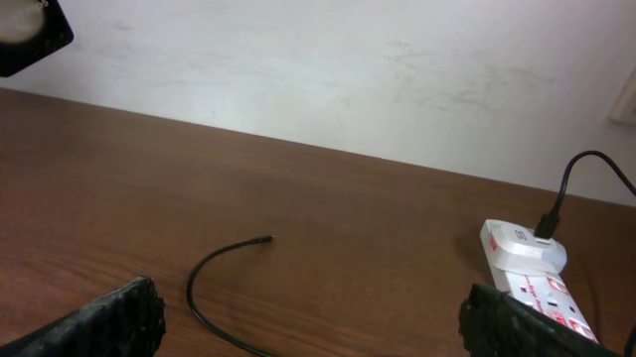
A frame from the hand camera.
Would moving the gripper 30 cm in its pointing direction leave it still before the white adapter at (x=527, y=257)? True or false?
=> false
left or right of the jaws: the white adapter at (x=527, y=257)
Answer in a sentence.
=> I'd say right.
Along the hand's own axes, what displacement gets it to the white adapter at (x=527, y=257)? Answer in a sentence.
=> Move the gripper 21.3 cm to the right, 13.7 cm down and 19.1 cm forward.
